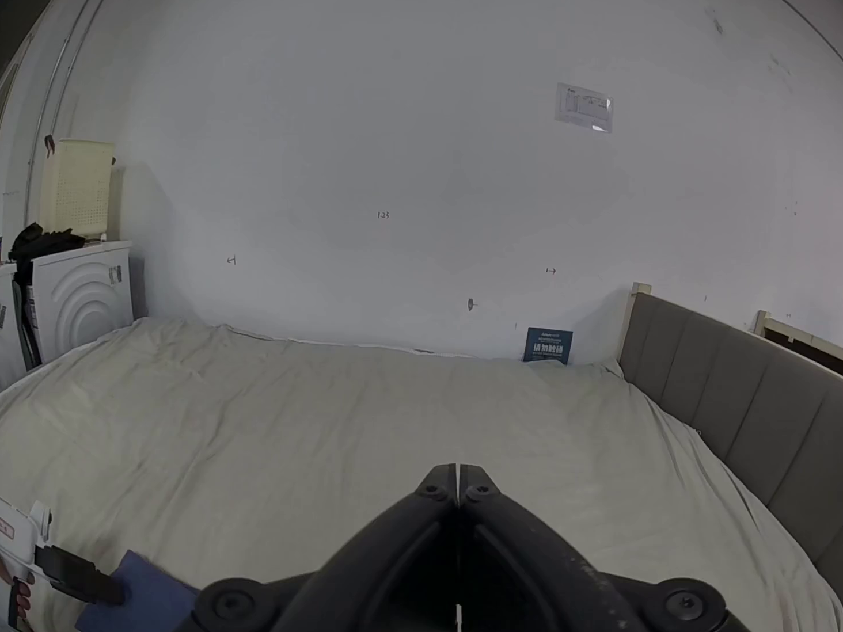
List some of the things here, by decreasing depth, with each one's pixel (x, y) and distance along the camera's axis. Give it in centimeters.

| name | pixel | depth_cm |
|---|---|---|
| dark blue book | [541, 344] | 122.3 |
| white paper sign | [577, 106] | 99.0 |

